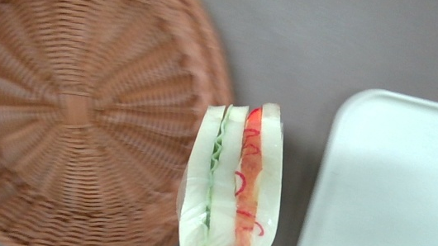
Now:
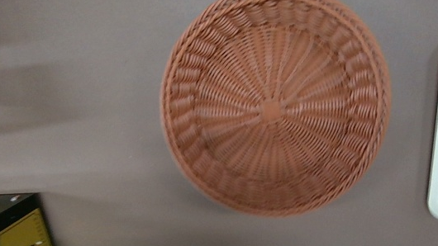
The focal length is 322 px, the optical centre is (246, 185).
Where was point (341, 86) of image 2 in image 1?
[183, 107]
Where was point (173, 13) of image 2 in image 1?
out of view
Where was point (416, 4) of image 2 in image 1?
[318, 24]
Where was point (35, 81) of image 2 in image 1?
out of view
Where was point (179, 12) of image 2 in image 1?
out of view
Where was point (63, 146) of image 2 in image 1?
out of view
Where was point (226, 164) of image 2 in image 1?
[7, 166]
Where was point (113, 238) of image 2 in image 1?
out of view
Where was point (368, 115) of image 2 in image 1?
hidden
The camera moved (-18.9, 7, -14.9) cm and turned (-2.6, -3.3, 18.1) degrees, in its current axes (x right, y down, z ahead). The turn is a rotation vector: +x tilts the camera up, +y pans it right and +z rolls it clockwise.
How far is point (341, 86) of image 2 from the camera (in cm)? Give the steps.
Same point in image 1: (183, 107)
Lens distortion: small
Without the rotation = (183, 107) rotated by (2.6, 3.3, -18.1) degrees = (178, 113)
Parallax in x = 178 − 341 = -163 px
Pixels from centre = 178 − 246 = -68 px
Depth = (focal length × move right − pixels from centre × move ahead) / parallax = (322 × (-18.9) − (-68) × (-14.9)) / (-163) = (-6085.8 − 1013.2) / (-163) = -7099 / (-163) = 43.6 cm
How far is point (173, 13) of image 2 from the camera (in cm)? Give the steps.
Same point in image 1: out of view, so can't triangulate
Depth ≈ 42.5 cm
